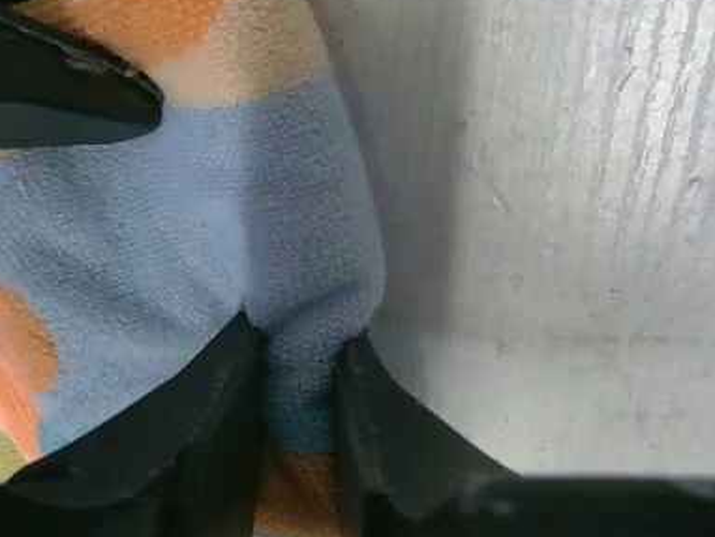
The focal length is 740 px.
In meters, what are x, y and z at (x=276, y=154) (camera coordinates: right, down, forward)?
(-0.013, -0.019, 0.122)

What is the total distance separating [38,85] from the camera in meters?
0.099

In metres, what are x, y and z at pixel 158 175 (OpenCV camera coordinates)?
(-0.037, -0.017, 0.134)

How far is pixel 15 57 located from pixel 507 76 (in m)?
0.078

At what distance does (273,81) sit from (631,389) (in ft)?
0.316

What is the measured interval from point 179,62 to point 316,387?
0.060m

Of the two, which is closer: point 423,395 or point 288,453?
point 288,453

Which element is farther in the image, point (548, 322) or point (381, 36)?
point (548, 322)

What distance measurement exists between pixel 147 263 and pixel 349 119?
0.049 metres

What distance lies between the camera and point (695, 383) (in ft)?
0.497

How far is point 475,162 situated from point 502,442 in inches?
2.64

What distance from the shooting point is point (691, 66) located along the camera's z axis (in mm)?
122

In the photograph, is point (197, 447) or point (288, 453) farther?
point (288, 453)

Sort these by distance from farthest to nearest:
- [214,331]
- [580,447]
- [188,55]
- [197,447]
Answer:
[580,447] > [214,331] > [188,55] > [197,447]

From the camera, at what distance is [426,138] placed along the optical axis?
5.32 inches

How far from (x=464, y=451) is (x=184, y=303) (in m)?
0.077

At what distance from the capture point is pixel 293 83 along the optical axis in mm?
119

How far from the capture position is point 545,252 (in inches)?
5.61

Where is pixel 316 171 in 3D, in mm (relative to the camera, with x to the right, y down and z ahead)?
(-7, -16, 124)

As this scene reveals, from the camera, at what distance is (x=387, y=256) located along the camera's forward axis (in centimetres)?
14.9

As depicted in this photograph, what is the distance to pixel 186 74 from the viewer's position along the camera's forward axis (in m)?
0.119

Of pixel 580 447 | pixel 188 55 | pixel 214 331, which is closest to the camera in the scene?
pixel 188 55

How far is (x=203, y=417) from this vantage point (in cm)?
9.2
